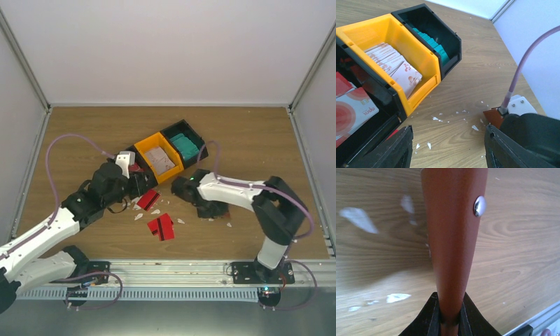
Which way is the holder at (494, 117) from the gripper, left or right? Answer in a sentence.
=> To reach the holder at (494, 117), the hand has to go right.
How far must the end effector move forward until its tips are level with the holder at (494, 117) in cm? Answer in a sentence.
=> The approach-axis offset between the TCP and the holder at (494, 117) is 20.7 centimetres.
